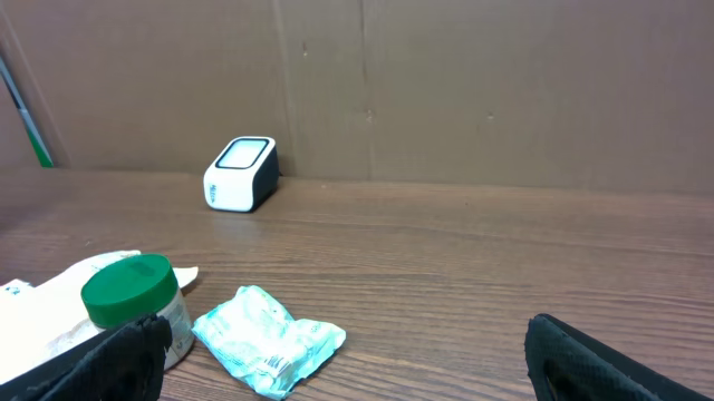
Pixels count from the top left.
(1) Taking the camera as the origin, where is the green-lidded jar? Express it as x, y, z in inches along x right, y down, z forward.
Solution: (-6.8, 2.8, 10.9)
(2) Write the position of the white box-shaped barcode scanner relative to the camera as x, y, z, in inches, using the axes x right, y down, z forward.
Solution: (-6.8, -1.5, 21.9)
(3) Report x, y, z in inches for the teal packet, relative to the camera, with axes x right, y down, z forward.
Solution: (-2.6, 4.8, 11.5)
